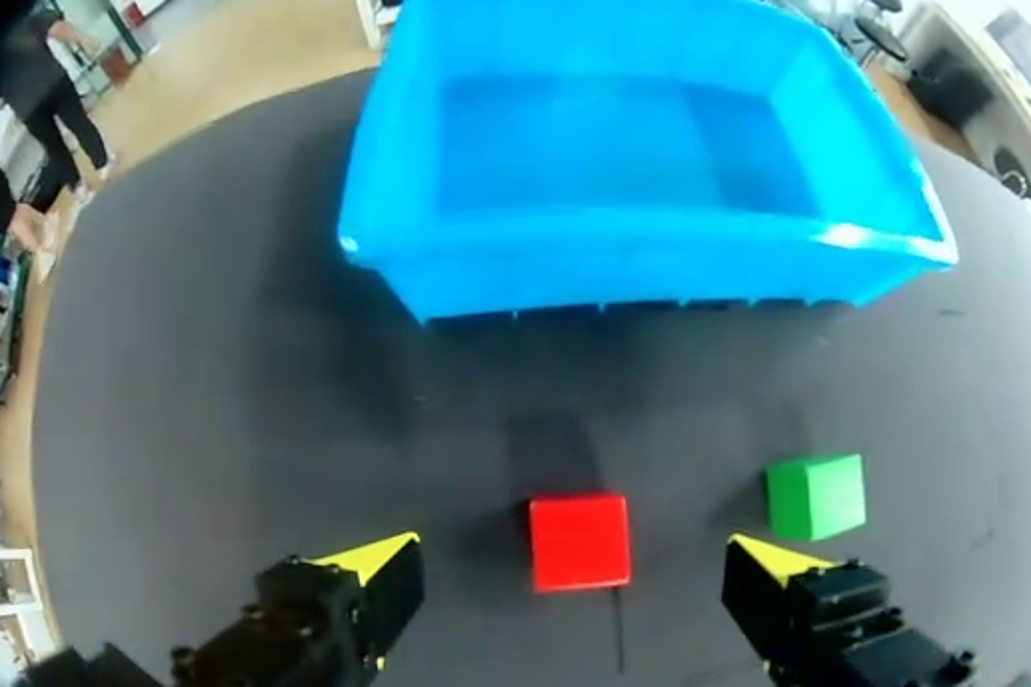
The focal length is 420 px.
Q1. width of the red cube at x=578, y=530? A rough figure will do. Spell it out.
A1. three centimetres

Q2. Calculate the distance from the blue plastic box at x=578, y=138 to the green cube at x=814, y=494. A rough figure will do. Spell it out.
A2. nineteen centimetres

